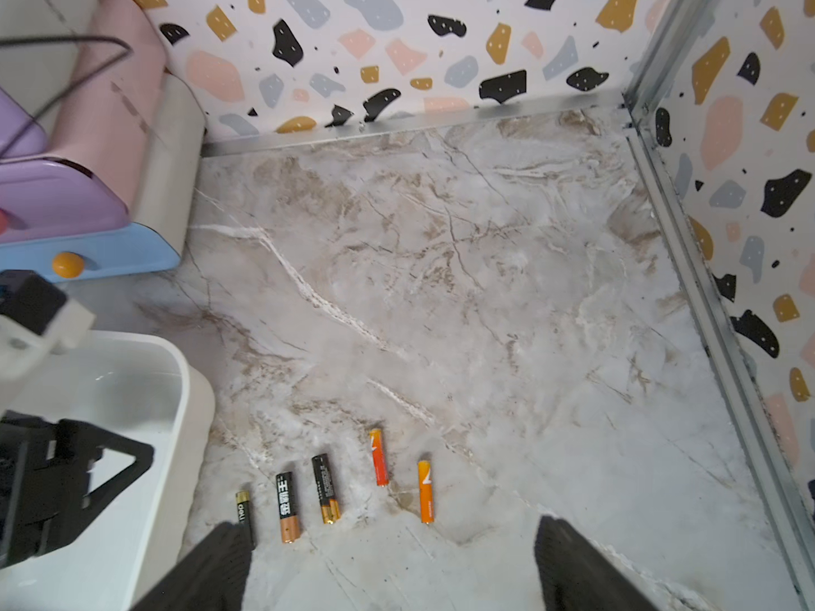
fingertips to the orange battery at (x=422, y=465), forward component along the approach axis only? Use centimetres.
16.6 cm forward.

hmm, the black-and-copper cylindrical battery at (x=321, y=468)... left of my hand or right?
That's left.

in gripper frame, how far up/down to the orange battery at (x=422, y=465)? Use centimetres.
It's 14.6 cm down in the gripper's frame.

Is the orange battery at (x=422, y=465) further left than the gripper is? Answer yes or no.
No.

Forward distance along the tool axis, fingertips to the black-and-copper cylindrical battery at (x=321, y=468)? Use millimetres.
Still 166 mm.

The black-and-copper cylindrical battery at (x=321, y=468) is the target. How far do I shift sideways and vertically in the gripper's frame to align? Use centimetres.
Go 6.2 cm left and 15.0 cm down.

